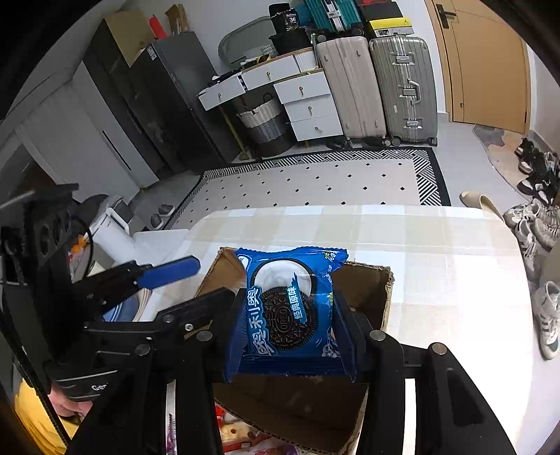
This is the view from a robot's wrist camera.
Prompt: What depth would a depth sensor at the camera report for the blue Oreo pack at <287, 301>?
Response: Roughly 11 cm.

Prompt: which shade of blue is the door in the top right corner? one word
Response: Brown

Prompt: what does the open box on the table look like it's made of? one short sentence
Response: The box looks like it's made of cardboard.

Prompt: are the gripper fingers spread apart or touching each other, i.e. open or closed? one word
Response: Open

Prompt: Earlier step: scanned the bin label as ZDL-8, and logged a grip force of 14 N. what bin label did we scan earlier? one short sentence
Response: The scanned bin label was ZDL-8.

